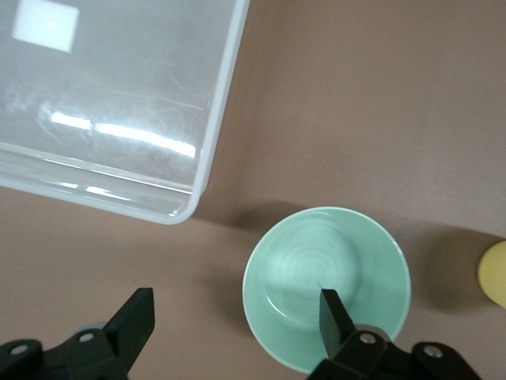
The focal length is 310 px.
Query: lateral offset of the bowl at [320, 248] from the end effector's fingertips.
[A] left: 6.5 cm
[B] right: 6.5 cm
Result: B
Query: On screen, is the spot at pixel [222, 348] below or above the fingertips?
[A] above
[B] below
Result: B
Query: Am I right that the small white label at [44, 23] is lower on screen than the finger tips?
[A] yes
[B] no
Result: B
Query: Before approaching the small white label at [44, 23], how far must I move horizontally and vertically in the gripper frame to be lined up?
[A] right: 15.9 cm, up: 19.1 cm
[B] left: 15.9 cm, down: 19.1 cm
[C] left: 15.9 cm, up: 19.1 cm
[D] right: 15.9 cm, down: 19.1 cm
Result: C
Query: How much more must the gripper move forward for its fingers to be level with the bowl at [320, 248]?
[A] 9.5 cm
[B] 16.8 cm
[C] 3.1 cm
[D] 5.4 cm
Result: A
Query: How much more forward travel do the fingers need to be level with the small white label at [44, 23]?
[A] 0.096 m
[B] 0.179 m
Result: A
